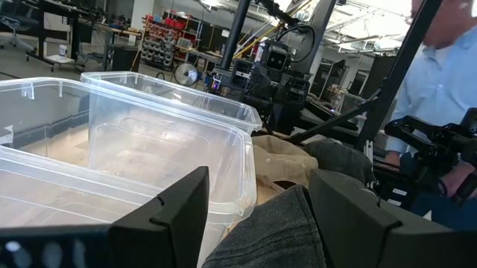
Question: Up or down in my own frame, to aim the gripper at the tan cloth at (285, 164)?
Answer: Down

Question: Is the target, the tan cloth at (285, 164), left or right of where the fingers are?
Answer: right

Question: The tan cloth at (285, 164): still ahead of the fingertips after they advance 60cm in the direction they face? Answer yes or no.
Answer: No

